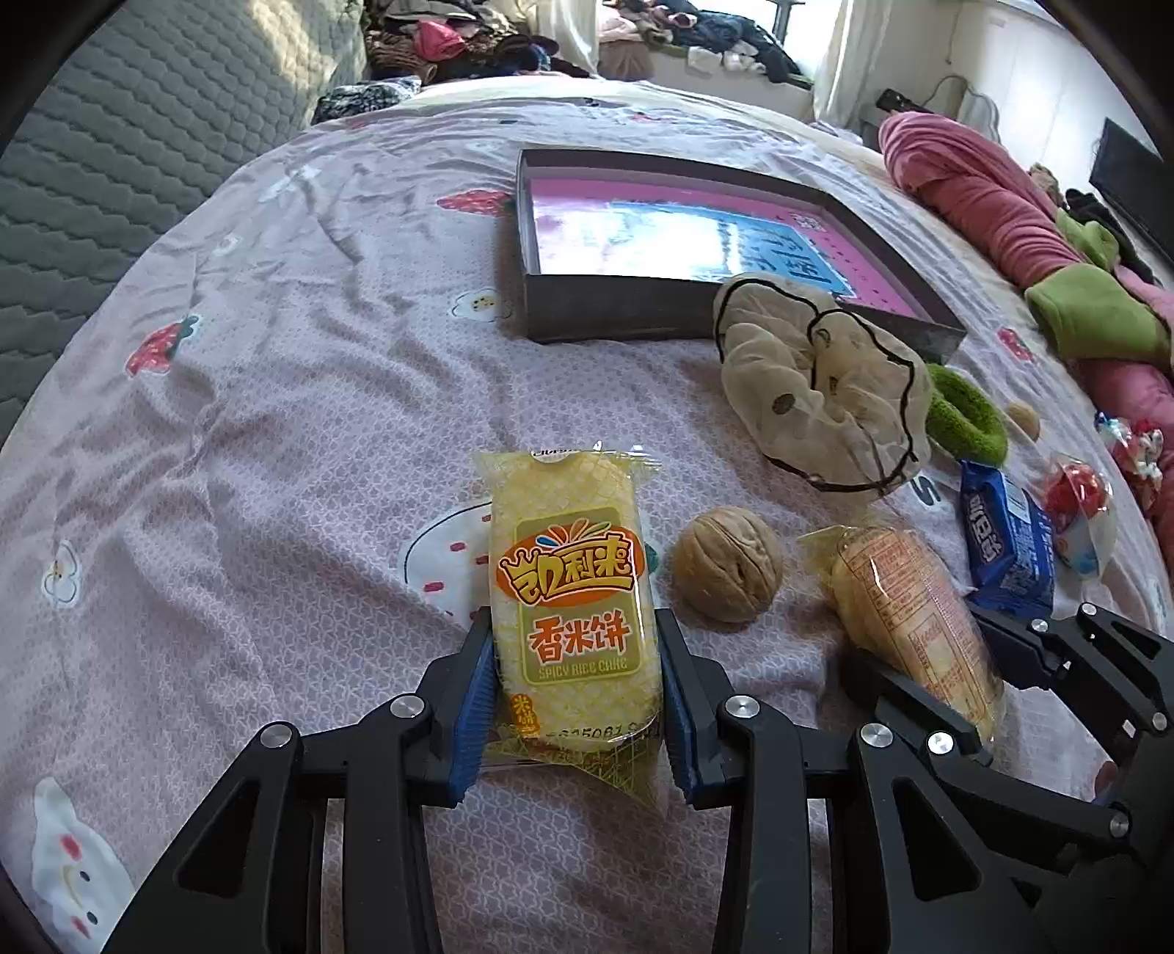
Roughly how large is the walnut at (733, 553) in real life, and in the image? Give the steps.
Real size ≈ 3.4 cm
Endpoints: (700, 615), (756, 514)
Size in the image = √((756 - 700)² + (615 - 514)²) = 115 px
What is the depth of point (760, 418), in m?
0.153
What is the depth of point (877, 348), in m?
0.144
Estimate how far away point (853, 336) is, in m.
0.150
